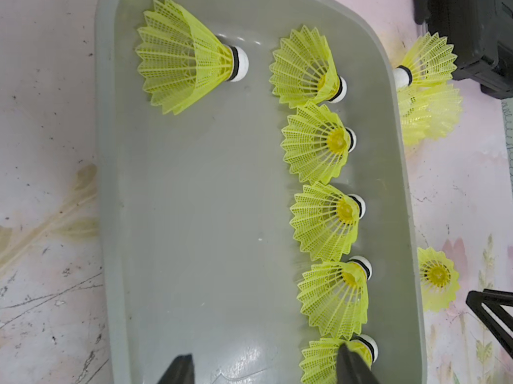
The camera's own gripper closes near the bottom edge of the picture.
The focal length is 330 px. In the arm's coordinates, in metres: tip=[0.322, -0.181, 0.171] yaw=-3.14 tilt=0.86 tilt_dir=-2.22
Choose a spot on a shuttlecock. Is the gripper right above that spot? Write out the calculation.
Shuttlecock: pixel (190, 62)
Going straight down, the gripper lands at: (133, 305)
Gap right in the image ≈ 0.012 m
Gap up in the image ≈ 0.141 m
Image right, in the arm's axes = (cos(yaw), sin(yaw)) = (cos(-3.14), sin(-3.14)) = (-1.000, -0.002)
Image up, in the arm's axes = (-sin(yaw), cos(yaw)) = (0.002, -1.000)
Move = gap right × image right + gap up × image up = 0.012 × (-1.000, -0.002) + 0.141 × (0.002, -1.000) = (-0.012, -0.141) m
Goal = tip + move = (0.322, -0.181) + (-0.012, -0.141) = (0.310, -0.322) m
Distance to move = √((-0.012)² + (-0.141)²) = 0.142 m
Lined up (within 0.02 m)? 0.142 ≥ 0.02, so no
